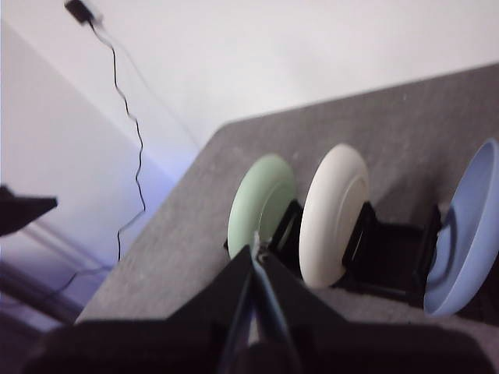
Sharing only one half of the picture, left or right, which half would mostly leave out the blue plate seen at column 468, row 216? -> Left
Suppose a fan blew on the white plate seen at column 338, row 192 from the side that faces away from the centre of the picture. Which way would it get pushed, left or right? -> Left
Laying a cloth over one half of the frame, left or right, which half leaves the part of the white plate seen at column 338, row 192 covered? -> Right
